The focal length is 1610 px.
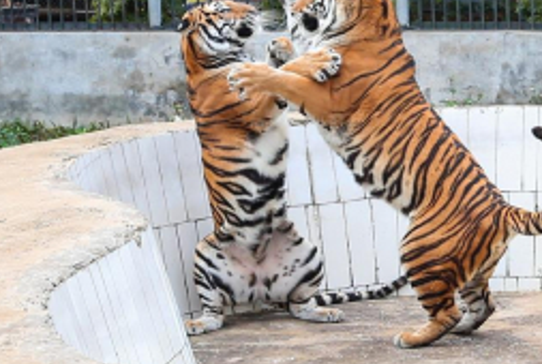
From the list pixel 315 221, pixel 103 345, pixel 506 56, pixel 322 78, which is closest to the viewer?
pixel 103 345

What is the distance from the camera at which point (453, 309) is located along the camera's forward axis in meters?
6.36

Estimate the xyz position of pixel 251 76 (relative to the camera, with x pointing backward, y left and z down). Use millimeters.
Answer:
(-6185, 74, -407)

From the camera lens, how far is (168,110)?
35.3ft

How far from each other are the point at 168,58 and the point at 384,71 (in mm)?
4473

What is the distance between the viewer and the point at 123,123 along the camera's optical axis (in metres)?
10.8

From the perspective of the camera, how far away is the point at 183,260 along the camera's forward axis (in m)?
7.65

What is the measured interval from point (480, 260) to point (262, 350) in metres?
1.02

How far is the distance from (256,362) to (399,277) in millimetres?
1554

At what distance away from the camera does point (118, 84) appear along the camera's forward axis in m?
10.8

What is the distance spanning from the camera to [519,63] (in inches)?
417

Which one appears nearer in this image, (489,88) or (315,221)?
(315,221)

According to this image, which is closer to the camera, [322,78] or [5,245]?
[5,245]

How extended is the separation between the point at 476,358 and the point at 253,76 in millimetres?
1388

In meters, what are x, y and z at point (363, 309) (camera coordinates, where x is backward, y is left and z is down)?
(-7.50, -0.43, 0.59)

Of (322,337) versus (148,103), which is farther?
(148,103)

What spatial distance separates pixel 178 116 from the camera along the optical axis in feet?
34.7

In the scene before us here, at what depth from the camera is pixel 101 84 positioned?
10.8 meters

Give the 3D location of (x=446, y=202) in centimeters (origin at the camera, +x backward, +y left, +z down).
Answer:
(-626, -69, 8)

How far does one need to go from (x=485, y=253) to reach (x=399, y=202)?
408mm

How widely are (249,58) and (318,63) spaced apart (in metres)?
1.07

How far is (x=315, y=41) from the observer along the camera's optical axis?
21.4 ft

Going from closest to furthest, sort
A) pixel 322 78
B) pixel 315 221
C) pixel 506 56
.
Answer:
1. pixel 322 78
2. pixel 315 221
3. pixel 506 56
